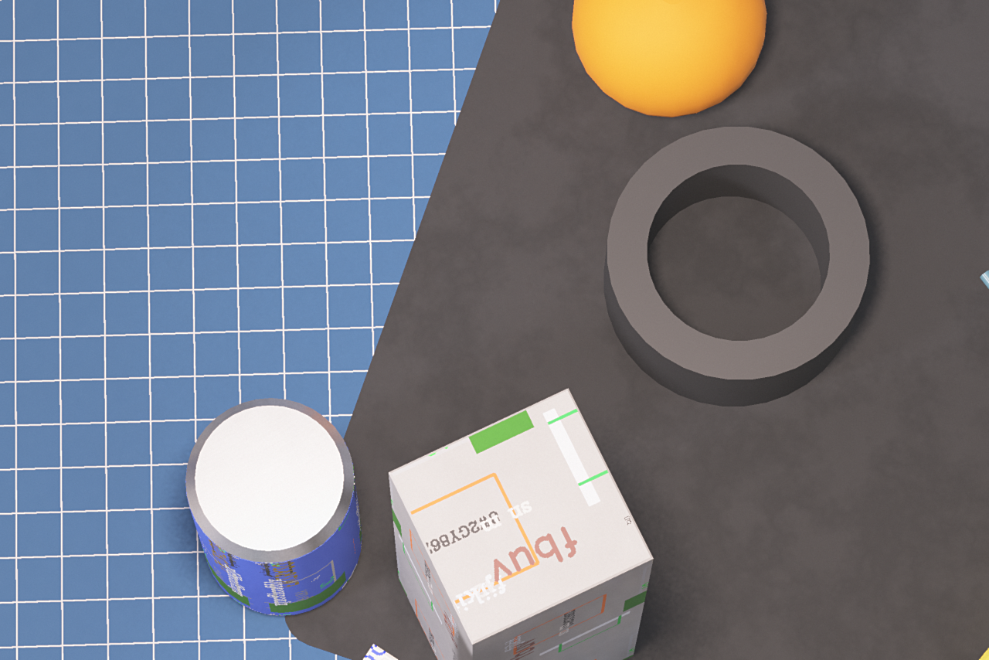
Which is the more distant of the spot at pixel [881, 50] and the spot at pixel [582, 501]? Answer in JSON. -> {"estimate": "spot at pixel [881, 50]"}
For this image, is the can located at [275, 505] less than 2 meters away from the camera? Answer in JSON. -> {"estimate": true}
Give the depth of the box located at [521, 542] relative to the camera. Give it in metres. Answer in JSON. -> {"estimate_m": 1.55}
Is it more than 4 meters from the camera to the spot at pixel [464, 654]? Answer in JSON. -> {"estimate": false}
